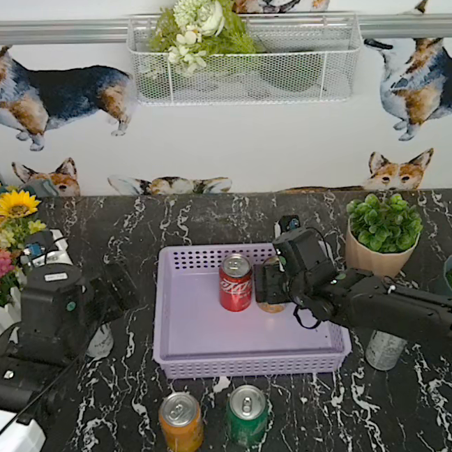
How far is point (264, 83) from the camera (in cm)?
98.1
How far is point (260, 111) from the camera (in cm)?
111.7
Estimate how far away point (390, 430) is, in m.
0.886
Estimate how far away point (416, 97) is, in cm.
109.4
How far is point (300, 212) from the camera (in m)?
1.220
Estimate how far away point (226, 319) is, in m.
1.029
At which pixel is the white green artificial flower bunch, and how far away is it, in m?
(184, 47), 0.811 m
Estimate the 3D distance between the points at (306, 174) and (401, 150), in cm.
22.3
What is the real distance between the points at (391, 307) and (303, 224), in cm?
57.6
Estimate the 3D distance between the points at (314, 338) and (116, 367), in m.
0.377
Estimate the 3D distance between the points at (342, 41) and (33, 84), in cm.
60.9
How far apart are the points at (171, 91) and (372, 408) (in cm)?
65.5
